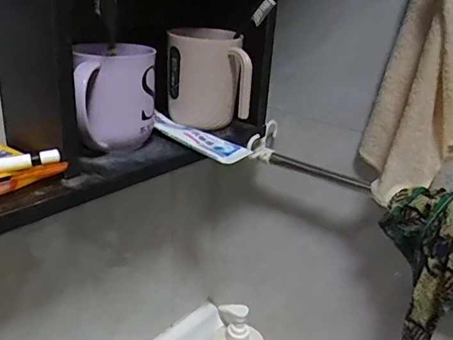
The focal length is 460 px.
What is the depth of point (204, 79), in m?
0.48
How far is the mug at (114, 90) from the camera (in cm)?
43.7
